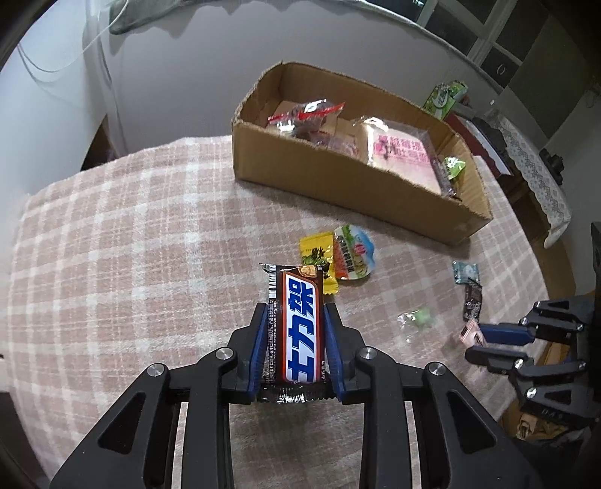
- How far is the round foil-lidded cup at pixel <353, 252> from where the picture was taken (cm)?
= 17.0
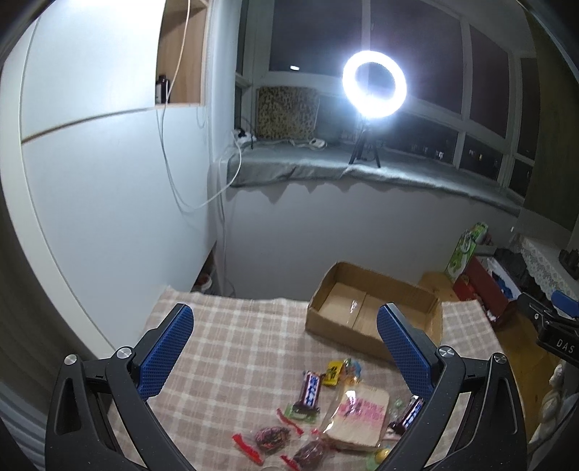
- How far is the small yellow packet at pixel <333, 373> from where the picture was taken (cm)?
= 31.4
